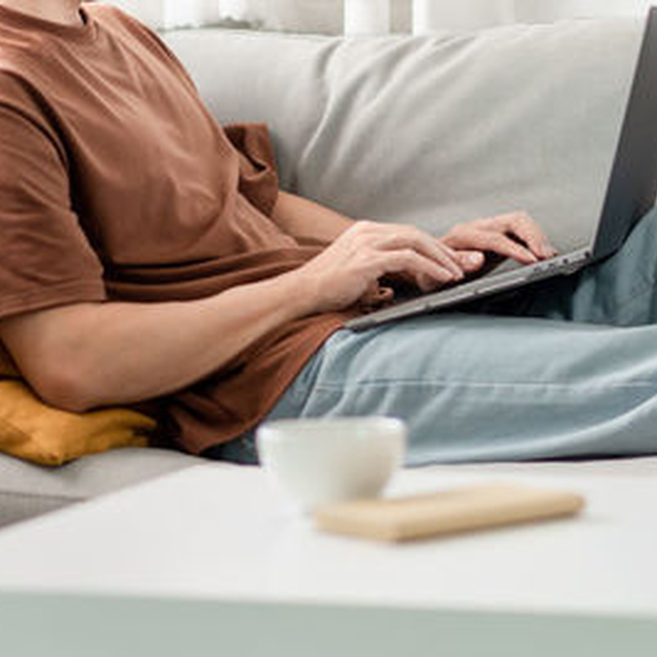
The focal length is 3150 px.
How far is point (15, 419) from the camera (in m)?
2.82
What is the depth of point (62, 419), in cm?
282.4
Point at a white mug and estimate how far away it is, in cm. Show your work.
Position in the image: (330, 458)
Opposite edges: (259, 461), (407, 446)
Size in the image = √((407 − 259)² + (461 − 446)²) = 149 px
Real size ≈ 9.8 cm
Depth = focal length × real size ÷ size in the image = 3150 × 9.8 ÷ 149 = 207.2 cm
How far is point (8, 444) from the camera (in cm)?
282.5
